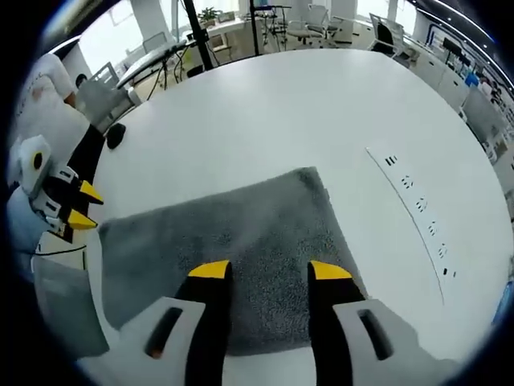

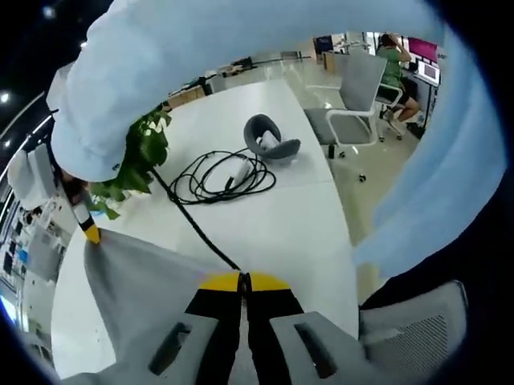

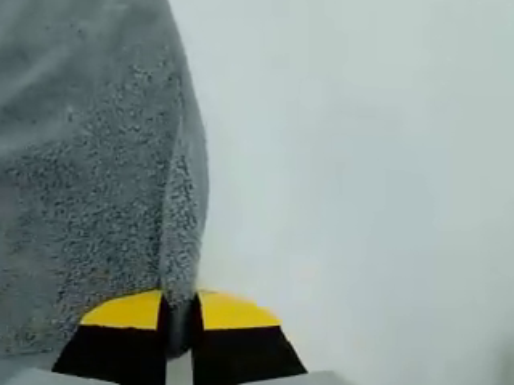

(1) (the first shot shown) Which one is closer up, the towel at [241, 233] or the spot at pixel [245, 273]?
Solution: the spot at pixel [245, 273]
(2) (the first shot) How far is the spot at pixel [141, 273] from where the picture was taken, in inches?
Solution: around 6.2 inches
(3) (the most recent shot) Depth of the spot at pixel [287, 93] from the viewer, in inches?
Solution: around 6.9 inches
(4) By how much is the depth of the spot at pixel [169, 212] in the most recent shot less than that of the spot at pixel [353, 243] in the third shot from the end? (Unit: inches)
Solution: 1.3 inches
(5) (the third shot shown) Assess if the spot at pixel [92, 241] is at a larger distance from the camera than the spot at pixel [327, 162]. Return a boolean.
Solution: false
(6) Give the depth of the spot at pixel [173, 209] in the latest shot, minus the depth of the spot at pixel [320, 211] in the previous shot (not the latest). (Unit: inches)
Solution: -7.8 inches
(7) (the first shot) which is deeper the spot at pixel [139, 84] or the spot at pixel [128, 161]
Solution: the spot at pixel [139, 84]
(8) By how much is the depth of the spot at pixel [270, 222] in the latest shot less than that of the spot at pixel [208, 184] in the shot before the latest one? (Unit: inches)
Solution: 12.4 inches
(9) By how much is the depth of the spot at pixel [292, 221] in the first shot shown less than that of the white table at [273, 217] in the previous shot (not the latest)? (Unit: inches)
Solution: 7.0 inches
